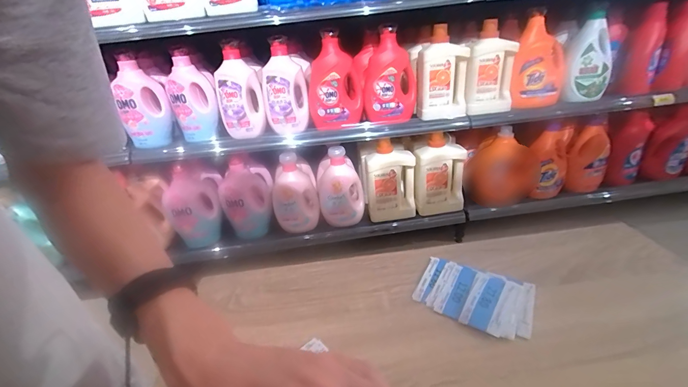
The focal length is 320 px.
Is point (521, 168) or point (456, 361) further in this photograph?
point (521, 168)

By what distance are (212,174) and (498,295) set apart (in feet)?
3.87

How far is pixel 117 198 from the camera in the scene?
29.9 centimetres

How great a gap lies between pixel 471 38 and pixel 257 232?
1113 millimetres

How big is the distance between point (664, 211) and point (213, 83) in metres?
2.16

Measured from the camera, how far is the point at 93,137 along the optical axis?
0.27 meters

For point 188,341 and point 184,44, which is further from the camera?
point 184,44

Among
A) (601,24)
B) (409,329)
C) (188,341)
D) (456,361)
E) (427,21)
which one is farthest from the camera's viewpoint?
(601,24)

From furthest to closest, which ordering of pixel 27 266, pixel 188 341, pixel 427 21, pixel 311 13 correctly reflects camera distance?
pixel 427 21 → pixel 311 13 → pixel 27 266 → pixel 188 341

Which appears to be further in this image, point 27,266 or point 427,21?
point 427,21

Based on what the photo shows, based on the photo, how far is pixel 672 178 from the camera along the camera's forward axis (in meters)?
1.50

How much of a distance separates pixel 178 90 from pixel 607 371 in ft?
3.88

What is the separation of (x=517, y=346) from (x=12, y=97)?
0.46 m

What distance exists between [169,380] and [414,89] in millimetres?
1164

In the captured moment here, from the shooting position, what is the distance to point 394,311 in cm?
36.0

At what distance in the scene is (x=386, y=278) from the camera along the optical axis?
16.04 inches

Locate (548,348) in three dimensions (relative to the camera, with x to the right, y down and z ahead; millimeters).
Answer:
(194, 147, 303)

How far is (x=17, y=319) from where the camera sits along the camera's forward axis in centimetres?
36.6

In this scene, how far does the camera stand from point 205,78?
41.86 inches

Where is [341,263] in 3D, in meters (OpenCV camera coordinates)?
(-0.003, 0.097, 0.444)

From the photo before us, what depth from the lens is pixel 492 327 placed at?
31.6 centimetres

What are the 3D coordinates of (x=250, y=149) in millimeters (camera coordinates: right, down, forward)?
(-345, -162, 1172)

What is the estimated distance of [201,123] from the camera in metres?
1.09
